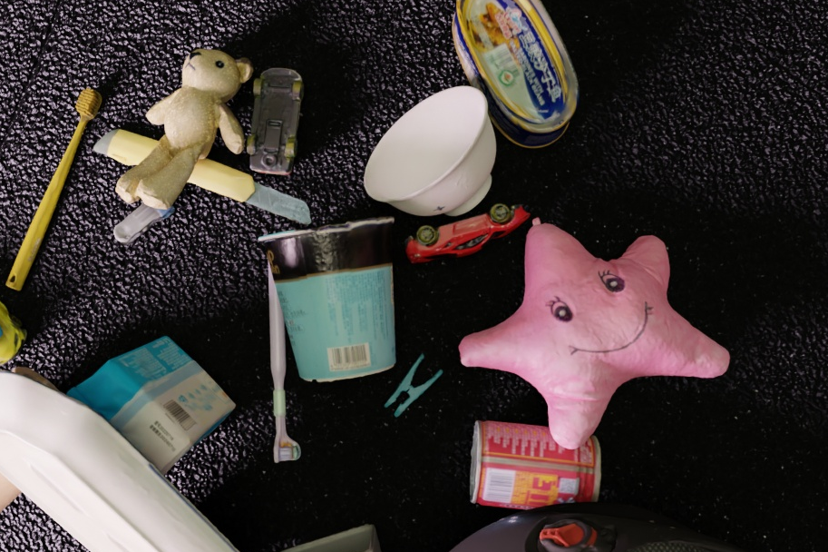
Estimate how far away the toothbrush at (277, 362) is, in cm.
70.6
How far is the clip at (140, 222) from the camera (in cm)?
72.7
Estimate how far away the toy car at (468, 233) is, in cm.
68.3
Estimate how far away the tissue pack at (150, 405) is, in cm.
65.3
